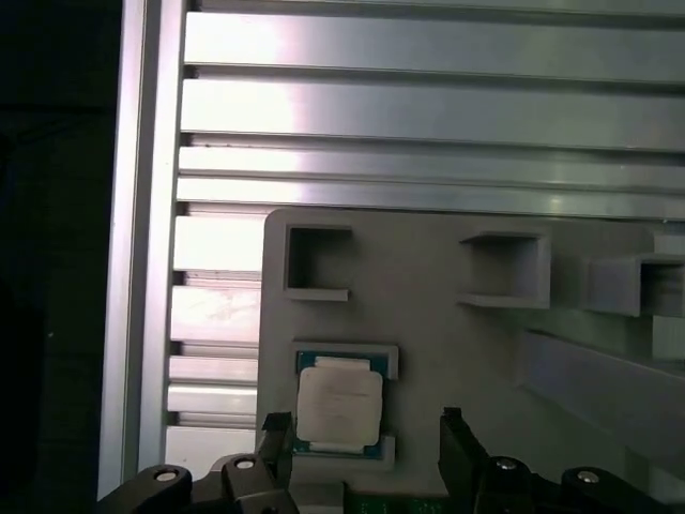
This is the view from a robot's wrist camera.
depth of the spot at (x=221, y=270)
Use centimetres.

I'd estimate 24.3 cm.

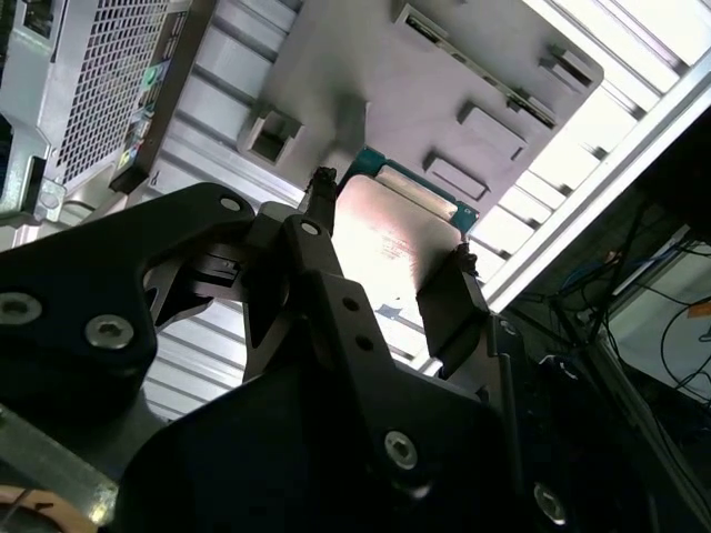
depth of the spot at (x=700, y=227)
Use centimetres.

I'd estimate 103.9 cm.

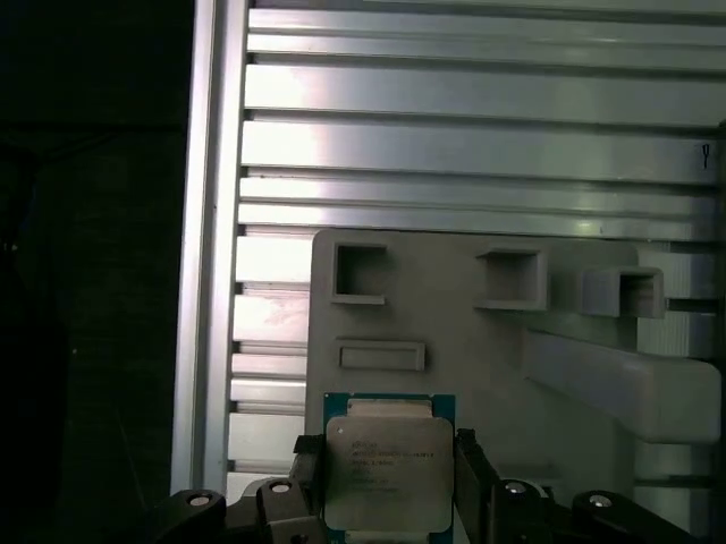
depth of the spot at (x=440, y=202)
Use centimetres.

I'd estimate 30.7 cm.

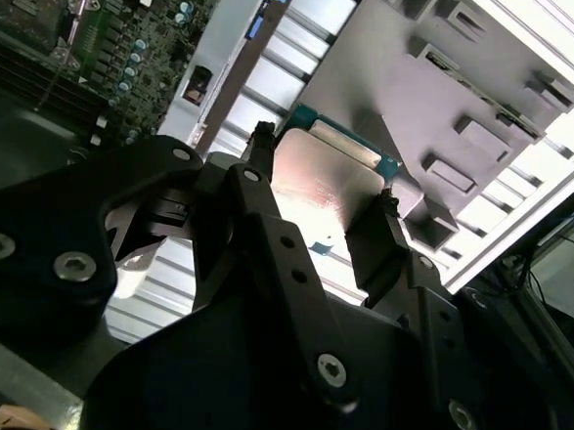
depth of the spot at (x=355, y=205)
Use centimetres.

I'd estimate 14.7 cm.

